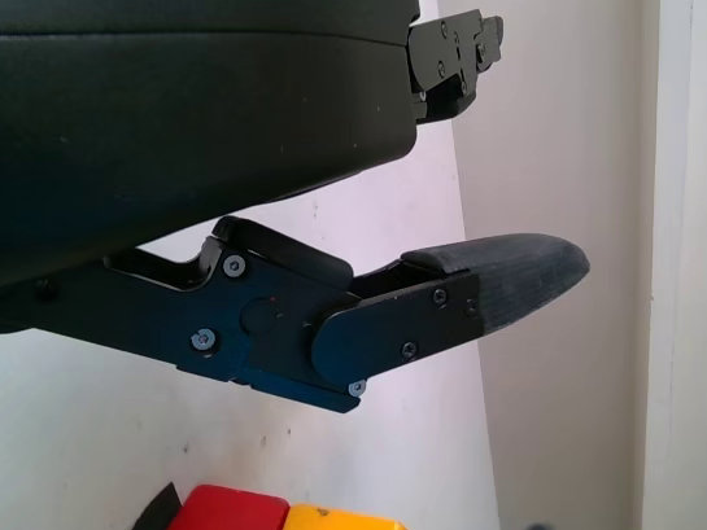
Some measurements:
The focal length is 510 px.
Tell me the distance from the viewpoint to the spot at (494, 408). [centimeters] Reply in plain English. It's roughly 69.6 cm from the lens.
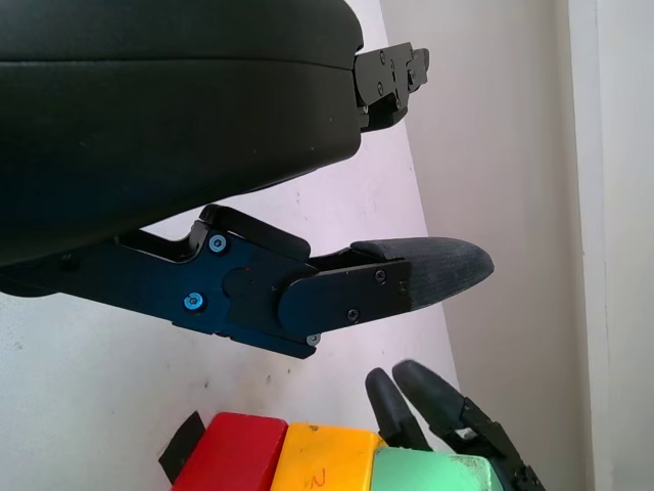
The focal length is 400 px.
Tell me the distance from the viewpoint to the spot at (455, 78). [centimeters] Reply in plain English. It's roughly 51.6 cm from the lens.
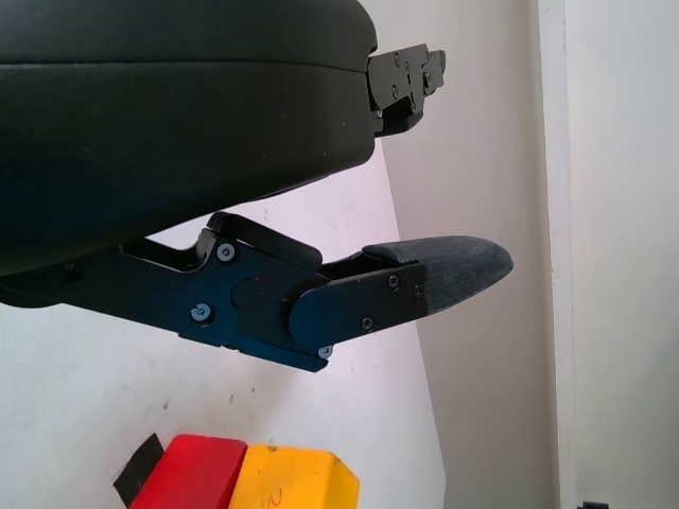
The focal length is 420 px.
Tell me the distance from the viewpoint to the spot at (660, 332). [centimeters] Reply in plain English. It's roughly 55.8 cm from the lens.
